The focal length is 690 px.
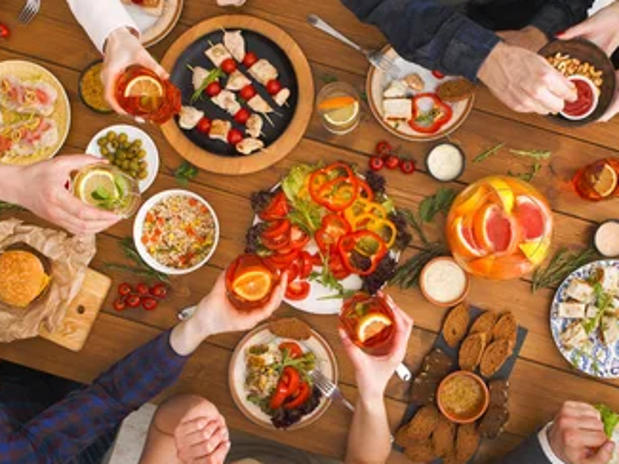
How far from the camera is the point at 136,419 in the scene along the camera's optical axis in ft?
9.71

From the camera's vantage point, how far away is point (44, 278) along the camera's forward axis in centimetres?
184

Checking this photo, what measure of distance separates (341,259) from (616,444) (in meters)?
0.87

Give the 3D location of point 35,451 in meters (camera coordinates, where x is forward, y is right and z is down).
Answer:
(1.85, -0.71, 0.58)

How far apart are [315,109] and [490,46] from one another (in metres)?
0.50

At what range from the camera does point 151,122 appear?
6.25 ft

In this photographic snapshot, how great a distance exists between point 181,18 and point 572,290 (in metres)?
1.31

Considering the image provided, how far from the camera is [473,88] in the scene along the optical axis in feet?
6.04

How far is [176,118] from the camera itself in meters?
1.90

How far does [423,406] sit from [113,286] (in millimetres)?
896

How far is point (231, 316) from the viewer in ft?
5.63

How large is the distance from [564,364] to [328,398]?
25.4 inches

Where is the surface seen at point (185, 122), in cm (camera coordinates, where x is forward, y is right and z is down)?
(188, -33, -29)

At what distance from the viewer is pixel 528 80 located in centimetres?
162

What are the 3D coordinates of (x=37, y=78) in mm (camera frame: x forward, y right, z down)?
(1948, -738, -417)

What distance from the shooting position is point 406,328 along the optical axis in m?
1.69

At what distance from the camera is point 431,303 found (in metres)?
1.84

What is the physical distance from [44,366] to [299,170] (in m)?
0.87
